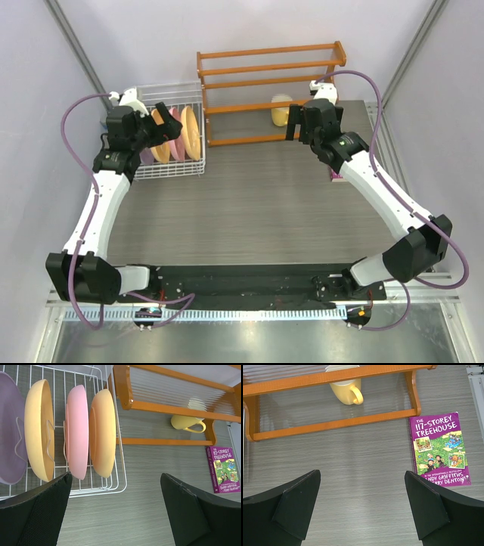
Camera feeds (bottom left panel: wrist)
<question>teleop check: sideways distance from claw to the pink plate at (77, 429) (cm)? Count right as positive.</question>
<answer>-6.5</answer>
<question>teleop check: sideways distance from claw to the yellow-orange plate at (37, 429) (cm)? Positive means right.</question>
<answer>-11.3</answer>
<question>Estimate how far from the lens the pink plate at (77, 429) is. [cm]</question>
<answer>23.4</answer>
